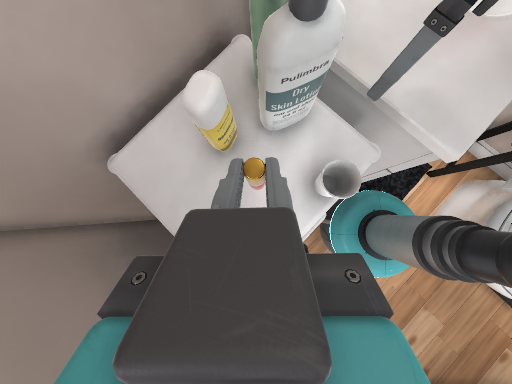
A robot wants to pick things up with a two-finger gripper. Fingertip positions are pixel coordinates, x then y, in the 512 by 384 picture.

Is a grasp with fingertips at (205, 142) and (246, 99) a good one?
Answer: No

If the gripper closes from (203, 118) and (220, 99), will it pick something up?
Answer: No

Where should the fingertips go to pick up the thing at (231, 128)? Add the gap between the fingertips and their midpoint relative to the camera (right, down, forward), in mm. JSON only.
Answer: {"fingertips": [[182, 92], [237, 118]], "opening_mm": 78, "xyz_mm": [-56, -104, 218]}

